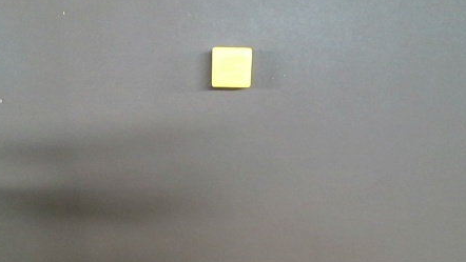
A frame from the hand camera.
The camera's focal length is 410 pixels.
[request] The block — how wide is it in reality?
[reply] 0.054 m
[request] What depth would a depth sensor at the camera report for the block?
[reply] 0.525 m
